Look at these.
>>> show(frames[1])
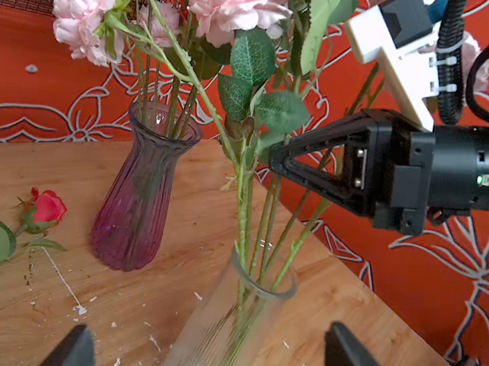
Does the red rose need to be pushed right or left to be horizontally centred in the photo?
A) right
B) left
A
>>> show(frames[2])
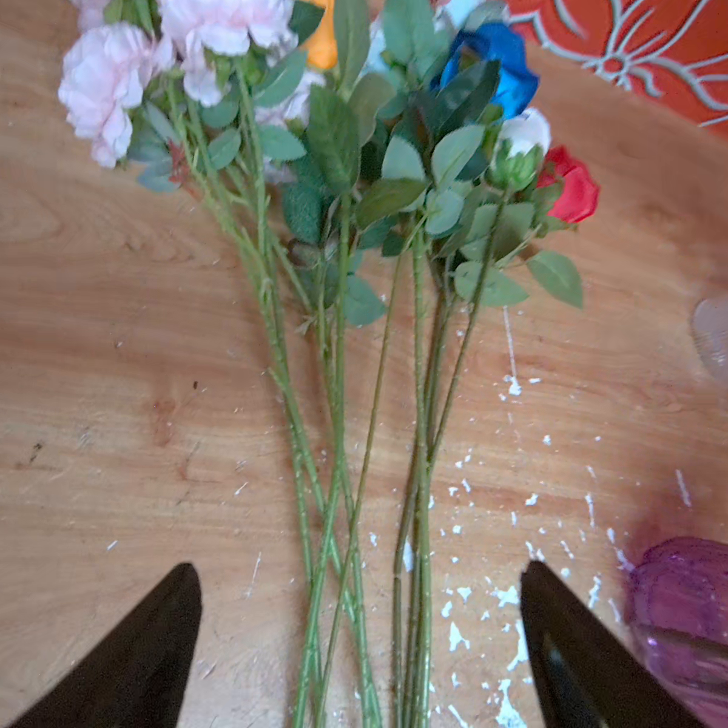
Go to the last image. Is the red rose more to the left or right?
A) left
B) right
B
